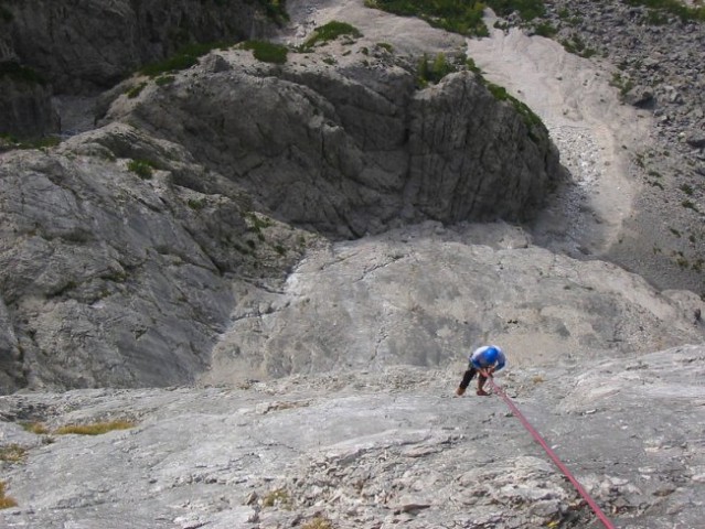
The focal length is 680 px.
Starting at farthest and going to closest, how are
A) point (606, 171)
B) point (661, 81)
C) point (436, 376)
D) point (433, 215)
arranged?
point (661, 81)
point (606, 171)
point (433, 215)
point (436, 376)

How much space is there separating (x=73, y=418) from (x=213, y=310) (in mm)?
12582

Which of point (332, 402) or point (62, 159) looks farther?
point (62, 159)

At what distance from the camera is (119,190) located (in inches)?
1222

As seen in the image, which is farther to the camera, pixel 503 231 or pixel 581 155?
pixel 581 155

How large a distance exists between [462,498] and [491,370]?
569 centimetres

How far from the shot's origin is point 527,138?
49.3 m

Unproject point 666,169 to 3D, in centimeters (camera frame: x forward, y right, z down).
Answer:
(5544, 2568, -779)

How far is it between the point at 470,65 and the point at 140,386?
166 ft

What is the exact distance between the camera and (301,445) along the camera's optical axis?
12.9 metres

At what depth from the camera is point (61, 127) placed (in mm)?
41188

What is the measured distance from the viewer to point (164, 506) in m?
11.1

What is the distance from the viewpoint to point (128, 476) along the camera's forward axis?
1252cm

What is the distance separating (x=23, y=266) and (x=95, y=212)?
4644 mm

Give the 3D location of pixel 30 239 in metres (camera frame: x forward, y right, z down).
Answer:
(25.97, -12.33, -0.95)

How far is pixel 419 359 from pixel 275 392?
39.1 ft

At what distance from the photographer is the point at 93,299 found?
25344 millimetres

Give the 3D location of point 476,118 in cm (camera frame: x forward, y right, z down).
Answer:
(4612, 840, -993)

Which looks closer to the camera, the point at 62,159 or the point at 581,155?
the point at 62,159

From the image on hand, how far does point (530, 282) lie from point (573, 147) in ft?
85.9

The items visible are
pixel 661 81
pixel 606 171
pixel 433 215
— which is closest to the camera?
pixel 433 215

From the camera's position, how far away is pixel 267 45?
4447 centimetres

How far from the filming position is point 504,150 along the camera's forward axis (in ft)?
155
